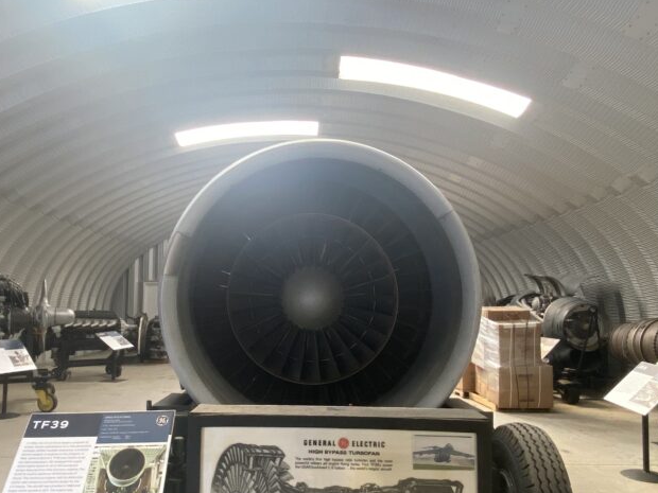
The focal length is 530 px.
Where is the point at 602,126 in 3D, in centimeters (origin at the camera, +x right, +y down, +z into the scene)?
(314, -136, 644)

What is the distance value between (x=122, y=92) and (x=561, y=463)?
6.40 m

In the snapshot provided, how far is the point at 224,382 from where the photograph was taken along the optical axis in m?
2.19

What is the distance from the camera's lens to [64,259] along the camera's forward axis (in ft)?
36.0

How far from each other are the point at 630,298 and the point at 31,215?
9874mm

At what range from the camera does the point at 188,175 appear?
10.6 metres

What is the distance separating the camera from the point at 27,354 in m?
5.46

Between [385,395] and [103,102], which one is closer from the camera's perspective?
[385,395]

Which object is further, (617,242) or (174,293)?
(617,242)

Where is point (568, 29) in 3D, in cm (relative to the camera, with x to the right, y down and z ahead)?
(220, -200, 521)

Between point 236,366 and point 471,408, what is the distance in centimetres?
100

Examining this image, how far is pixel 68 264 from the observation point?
11299mm

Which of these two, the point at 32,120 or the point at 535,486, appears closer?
the point at 535,486

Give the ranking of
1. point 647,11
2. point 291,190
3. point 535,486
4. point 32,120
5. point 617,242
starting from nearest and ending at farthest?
point 535,486
point 291,190
point 647,11
point 32,120
point 617,242

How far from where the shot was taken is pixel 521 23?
523 centimetres

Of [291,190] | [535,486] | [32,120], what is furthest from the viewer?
[32,120]

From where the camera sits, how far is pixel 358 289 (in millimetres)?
2338

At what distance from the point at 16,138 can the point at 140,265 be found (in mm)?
9061

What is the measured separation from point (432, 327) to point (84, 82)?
18.4ft

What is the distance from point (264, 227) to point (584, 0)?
3935mm

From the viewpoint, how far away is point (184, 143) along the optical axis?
29.5 ft

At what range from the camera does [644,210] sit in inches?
290

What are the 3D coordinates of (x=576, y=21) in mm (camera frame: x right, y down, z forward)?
(2246, -2035, 5142)
